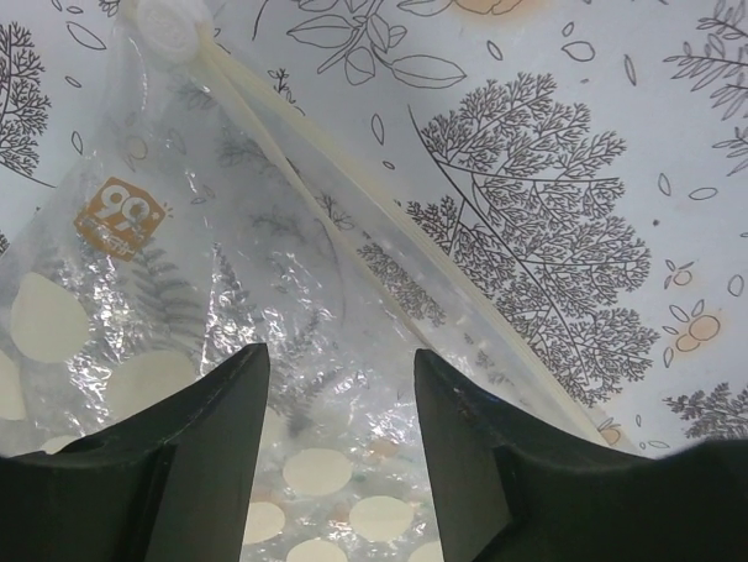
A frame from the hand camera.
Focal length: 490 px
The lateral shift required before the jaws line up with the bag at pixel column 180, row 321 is 63 millimeters left.
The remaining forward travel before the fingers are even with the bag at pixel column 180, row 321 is 33 millimeters.
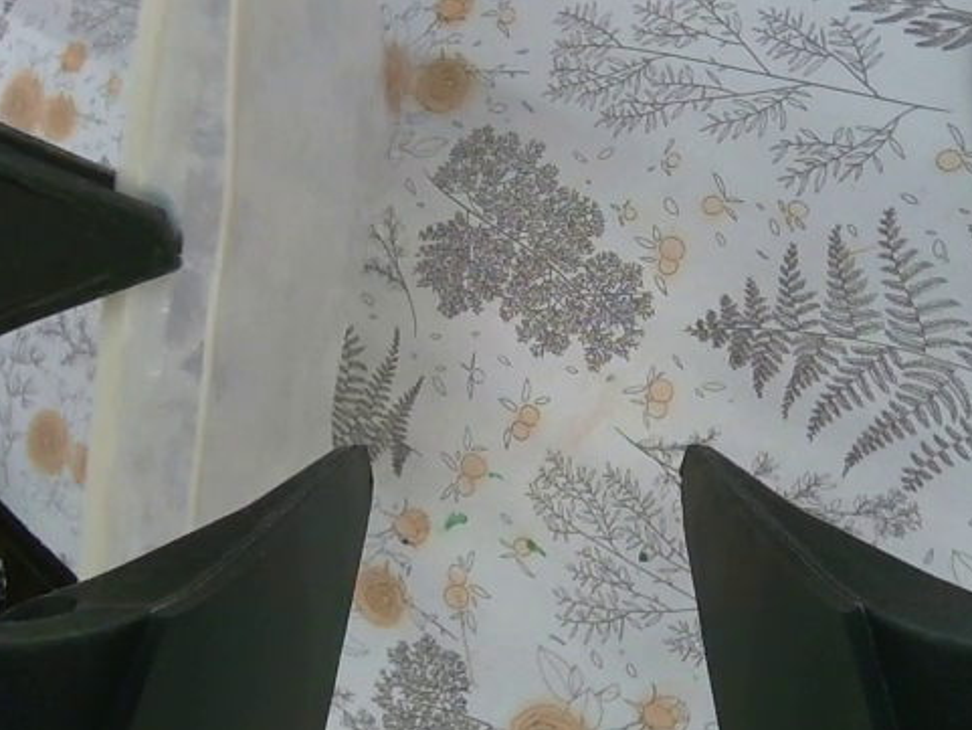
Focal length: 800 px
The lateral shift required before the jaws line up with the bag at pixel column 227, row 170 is 57 millimeters left.
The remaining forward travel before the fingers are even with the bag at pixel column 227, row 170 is 44 millimeters.
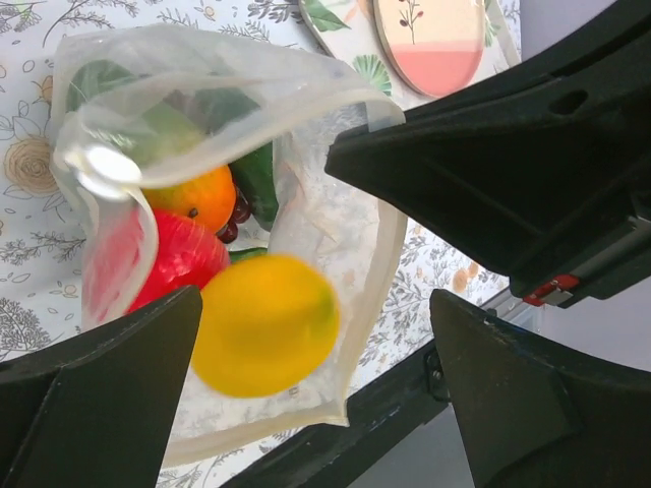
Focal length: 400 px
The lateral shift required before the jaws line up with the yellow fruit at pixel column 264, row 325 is 22 millimeters left.
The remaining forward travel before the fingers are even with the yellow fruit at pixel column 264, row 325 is 5 millimeters.
